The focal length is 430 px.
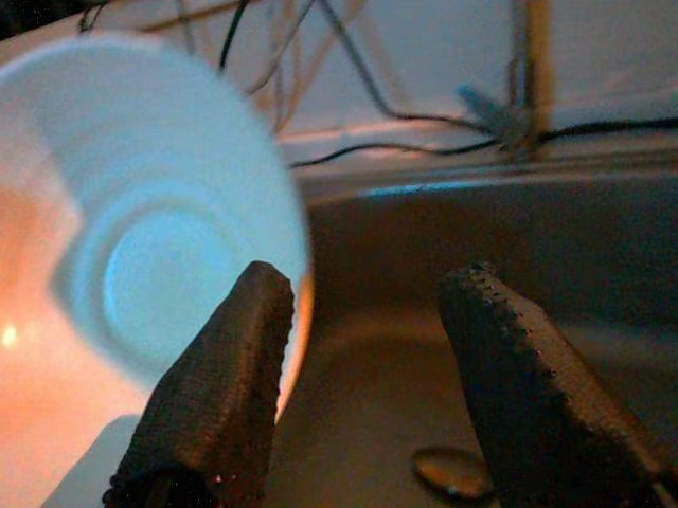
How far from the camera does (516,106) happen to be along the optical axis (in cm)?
39.2

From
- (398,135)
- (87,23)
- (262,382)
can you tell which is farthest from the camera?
(87,23)

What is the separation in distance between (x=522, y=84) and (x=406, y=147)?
0.154 m

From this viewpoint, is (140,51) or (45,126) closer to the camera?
(140,51)

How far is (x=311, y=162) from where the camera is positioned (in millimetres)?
560

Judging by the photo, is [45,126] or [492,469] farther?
[45,126]

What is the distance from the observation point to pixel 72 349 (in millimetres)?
185

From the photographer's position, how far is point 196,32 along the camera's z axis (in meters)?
0.541

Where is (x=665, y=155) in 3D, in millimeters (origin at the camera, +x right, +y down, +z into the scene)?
(279, -78, 361)

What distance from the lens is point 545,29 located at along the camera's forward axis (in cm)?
41.0

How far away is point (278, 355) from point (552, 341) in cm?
4.8

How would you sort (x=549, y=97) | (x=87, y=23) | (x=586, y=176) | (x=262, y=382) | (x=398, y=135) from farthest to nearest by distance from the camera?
1. (x=87, y=23)
2. (x=398, y=135)
3. (x=549, y=97)
4. (x=586, y=176)
5. (x=262, y=382)

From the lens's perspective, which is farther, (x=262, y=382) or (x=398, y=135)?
(x=398, y=135)

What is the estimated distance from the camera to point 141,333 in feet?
0.609

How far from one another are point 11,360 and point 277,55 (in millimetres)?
449

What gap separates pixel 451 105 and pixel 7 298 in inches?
17.20

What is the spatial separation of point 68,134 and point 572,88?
445mm

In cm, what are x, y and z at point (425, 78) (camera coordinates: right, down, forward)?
(9.6, -18.7, 47.2)

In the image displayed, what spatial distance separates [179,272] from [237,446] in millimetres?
134

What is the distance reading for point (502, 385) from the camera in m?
0.072

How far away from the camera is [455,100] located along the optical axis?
47.1cm

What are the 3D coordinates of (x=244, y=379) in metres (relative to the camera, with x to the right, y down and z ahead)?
(-0.014, 0.020, 0.065)

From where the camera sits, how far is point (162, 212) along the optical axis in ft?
0.587
